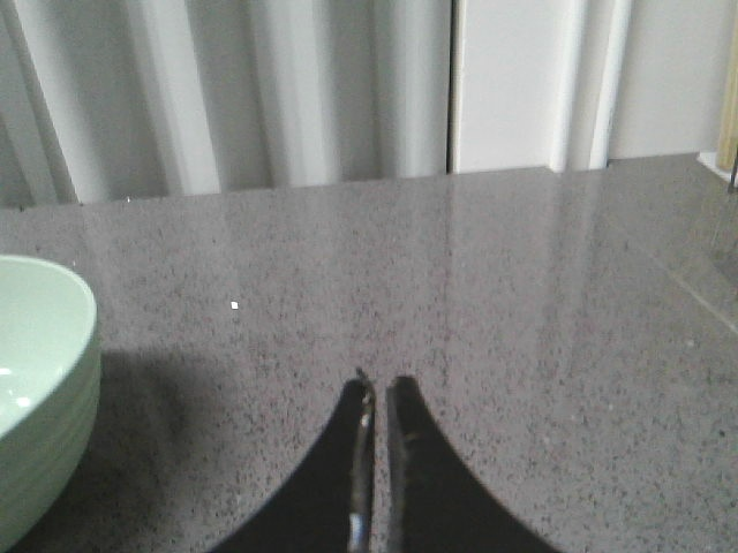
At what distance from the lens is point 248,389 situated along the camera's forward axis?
0.359 metres

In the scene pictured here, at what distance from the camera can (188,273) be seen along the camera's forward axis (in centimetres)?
49.4

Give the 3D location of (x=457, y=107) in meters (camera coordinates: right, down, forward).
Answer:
(0.097, -0.183, 0.659)

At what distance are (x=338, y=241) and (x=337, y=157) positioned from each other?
0.546 feet

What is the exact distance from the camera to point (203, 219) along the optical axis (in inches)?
23.44

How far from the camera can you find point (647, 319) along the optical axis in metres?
0.407

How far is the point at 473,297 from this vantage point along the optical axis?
44.1 cm

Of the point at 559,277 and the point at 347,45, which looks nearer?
the point at 559,277

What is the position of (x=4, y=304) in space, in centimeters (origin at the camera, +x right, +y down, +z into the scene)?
(-20.9, 2.3, 32.3)

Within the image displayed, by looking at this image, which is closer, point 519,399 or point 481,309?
point 519,399

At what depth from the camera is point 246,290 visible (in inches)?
18.30

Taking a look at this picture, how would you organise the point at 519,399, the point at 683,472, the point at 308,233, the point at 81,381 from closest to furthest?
the point at 81,381 < the point at 683,472 < the point at 519,399 < the point at 308,233

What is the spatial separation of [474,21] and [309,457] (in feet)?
2.014

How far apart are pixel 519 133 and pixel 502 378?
0.403 metres

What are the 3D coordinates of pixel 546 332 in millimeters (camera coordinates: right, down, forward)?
(121, 48, 398)

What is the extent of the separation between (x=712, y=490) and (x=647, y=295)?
0.183m

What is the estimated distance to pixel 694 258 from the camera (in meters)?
0.482

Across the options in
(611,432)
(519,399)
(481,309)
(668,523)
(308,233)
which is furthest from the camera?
(308,233)

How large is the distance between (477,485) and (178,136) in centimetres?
63.6

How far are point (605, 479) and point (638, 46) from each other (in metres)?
0.535

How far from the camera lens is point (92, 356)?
25.7 cm

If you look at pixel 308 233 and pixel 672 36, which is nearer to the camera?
pixel 308 233

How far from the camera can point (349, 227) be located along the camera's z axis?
56.5 cm
